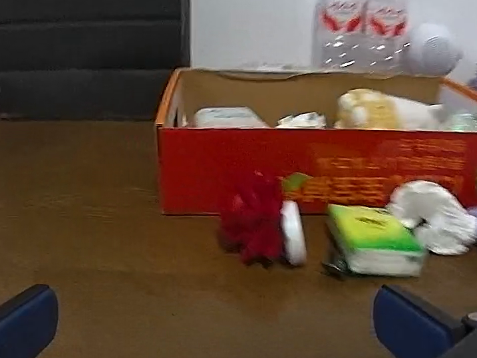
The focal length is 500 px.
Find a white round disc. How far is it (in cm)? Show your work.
Pixel: (293, 230)
Endpoints: (288, 200), (297, 266)
Apparent size = sqrt((297 - 288)^2 + (266 - 200)^2) = 67 px
Physical size ≈ 4.1 cm
Depth = focal length * physical size / apparent size = 500 * 4.1 / 67 = 30.6 cm
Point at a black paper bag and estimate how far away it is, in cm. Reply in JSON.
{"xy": [93, 0], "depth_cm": 57.6}
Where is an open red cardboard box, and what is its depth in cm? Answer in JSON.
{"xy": [345, 176], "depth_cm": 36.4}
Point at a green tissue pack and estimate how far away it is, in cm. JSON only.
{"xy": [376, 239], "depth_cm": 29.8}
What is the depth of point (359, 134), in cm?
35.0
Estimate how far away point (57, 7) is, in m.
0.58
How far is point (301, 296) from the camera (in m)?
0.28
